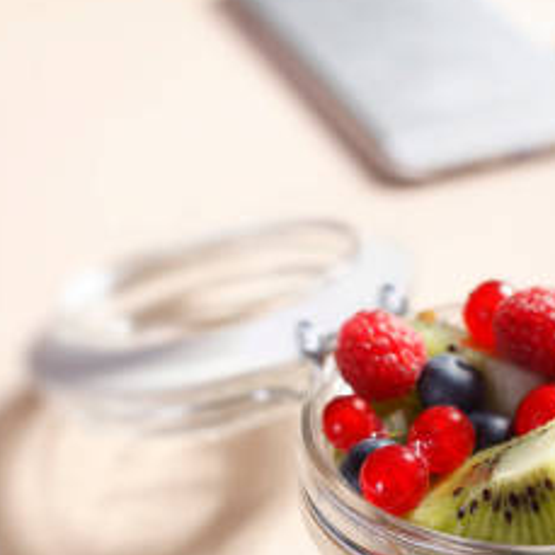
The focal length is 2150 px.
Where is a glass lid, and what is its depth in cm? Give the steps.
Location: (214, 323)
Edge pixels: (35, 376), (408, 260)
Apparent size = sqrt((408 - 35)**2 + (376 - 260)**2) = 391 px
Physical size ~ 9.5 cm
Depth = focal length * physical size / apparent size = 2150 * 9.5 / 391 = 52.2 cm
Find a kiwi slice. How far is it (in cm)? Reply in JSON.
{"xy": [531, 490], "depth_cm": 38.5}
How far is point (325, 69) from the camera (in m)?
0.66
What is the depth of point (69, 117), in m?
0.67
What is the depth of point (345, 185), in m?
0.62
